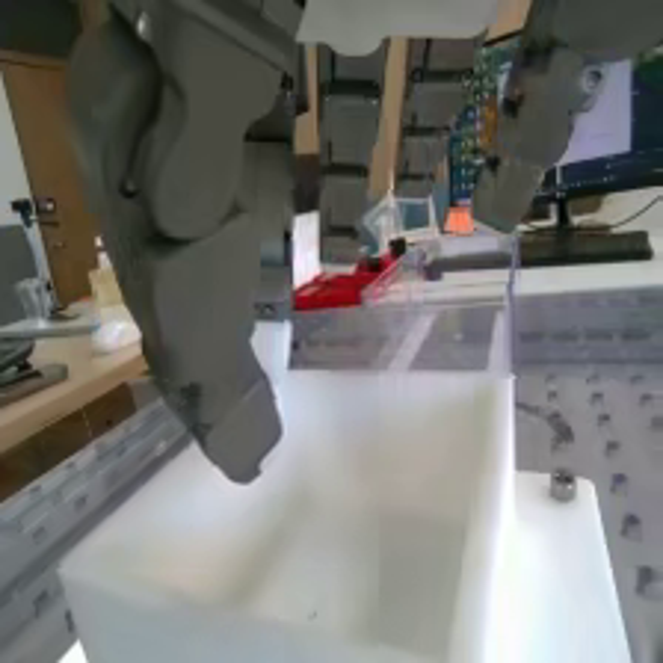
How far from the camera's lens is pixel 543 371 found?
0.953 ft

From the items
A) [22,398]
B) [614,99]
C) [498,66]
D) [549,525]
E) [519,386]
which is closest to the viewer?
[549,525]

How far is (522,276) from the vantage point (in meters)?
0.796

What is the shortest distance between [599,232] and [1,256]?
1800 mm

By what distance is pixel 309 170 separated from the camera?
1327mm

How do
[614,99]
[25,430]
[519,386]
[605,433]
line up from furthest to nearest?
[614,99] → [25,430] → [519,386] → [605,433]

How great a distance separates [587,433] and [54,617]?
269mm

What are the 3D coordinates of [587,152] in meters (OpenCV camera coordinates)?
(0.579, -0.309, 0.926)

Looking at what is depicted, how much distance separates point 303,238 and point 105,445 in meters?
1.030

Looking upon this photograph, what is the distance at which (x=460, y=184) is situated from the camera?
1.088 meters

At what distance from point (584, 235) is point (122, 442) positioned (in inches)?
38.20

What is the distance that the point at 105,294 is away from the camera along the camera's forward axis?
1008 mm

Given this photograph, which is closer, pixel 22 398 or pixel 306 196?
pixel 22 398

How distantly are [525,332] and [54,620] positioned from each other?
35.7 centimetres

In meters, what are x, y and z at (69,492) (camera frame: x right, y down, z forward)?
(-0.175, 0.081, 0.264)

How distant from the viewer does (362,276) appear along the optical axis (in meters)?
0.939

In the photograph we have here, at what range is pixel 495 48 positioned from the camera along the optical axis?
1.013 meters

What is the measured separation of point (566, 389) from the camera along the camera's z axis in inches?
10.41

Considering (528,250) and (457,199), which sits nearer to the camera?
(528,250)

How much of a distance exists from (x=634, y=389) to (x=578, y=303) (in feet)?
0.531

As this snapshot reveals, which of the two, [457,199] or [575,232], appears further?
[457,199]

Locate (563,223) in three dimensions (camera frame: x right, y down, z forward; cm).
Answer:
(58.5, -20.6, 103.3)

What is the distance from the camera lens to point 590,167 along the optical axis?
3.034 ft
